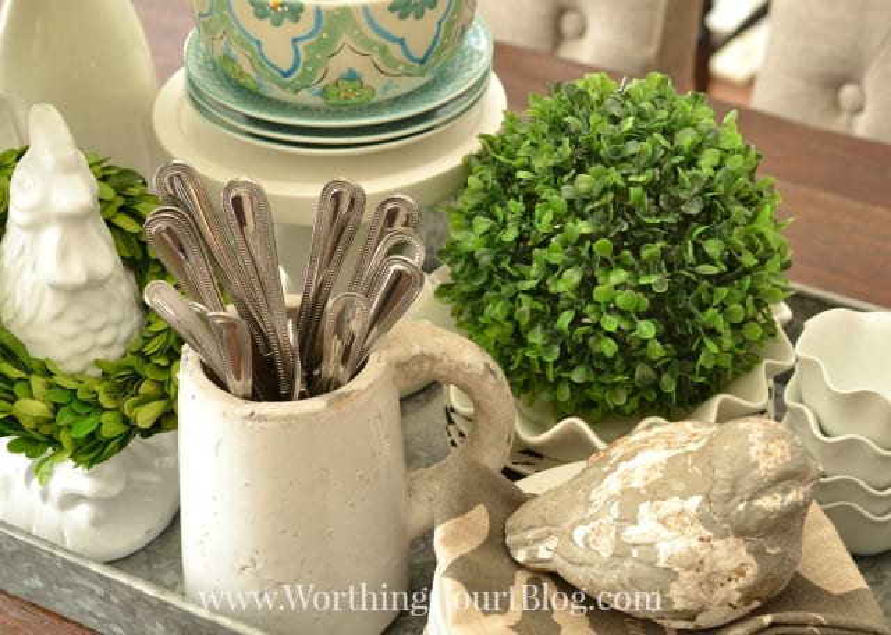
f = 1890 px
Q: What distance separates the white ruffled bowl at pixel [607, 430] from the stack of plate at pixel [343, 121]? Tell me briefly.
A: Close to 0.26 m.
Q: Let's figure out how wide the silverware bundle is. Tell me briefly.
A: Around 0.14 m, I'd say.
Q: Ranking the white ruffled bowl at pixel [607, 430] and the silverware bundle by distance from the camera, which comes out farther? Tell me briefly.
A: The white ruffled bowl is farther.
